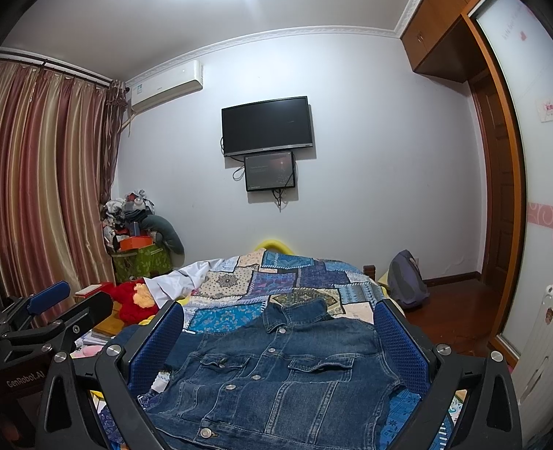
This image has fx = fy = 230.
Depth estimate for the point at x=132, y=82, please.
1.84 meters.
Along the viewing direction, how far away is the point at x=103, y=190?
Estimated at 1.82 meters.
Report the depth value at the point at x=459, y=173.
Its depth is about 1.56 meters.
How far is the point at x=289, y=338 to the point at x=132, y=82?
It comes to 2.96 meters.
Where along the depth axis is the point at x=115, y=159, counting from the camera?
That's 1.96 meters.
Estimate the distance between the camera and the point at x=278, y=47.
1.66 meters, roughly.
